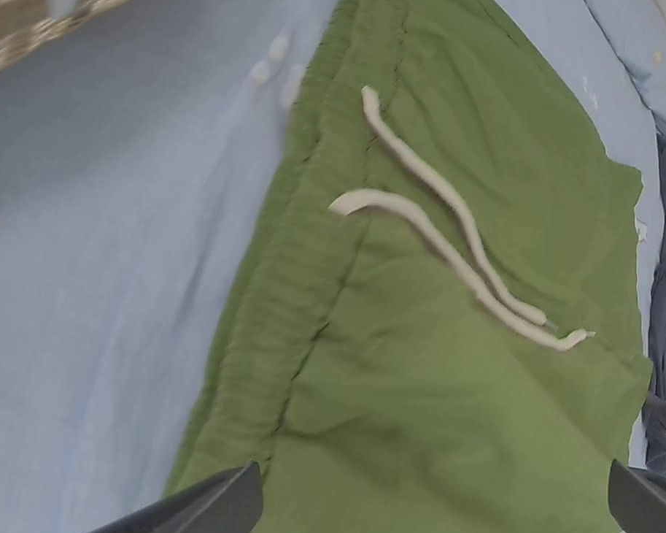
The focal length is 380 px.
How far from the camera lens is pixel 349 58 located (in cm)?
17.1

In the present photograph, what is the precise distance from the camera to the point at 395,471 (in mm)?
156

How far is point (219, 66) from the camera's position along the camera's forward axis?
163 millimetres

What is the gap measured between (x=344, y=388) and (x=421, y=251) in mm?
69

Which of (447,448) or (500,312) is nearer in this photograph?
(447,448)

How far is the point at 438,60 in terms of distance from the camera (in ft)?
0.640

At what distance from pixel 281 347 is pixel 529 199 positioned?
18.5cm

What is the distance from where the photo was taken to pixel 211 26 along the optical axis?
162 mm

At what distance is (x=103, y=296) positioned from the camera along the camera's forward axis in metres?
0.135

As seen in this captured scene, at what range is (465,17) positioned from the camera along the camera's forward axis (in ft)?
0.787

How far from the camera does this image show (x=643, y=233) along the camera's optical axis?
0.454 meters

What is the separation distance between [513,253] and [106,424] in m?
0.226

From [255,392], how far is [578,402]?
25.7 centimetres

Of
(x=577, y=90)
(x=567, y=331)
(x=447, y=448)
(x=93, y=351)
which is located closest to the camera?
(x=93, y=351)

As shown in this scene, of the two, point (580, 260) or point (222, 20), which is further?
point (580, 260)

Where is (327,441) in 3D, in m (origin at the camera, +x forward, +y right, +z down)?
(0.145, -0.005, 0.069)

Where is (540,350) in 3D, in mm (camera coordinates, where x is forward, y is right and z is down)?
(227, 138, 57)

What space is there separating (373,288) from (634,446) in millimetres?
511

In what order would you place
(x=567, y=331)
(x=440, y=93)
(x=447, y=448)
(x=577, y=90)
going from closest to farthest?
(x=447, y=448)
(x=440, y=93)
(x=567, y=331)
(x=577, y=90)

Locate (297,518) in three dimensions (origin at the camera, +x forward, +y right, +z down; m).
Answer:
(0.134, -0.019, 0.097)

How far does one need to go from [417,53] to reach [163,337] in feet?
0.605

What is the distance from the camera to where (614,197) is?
35.0 cm

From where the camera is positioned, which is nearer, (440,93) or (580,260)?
(440,93)
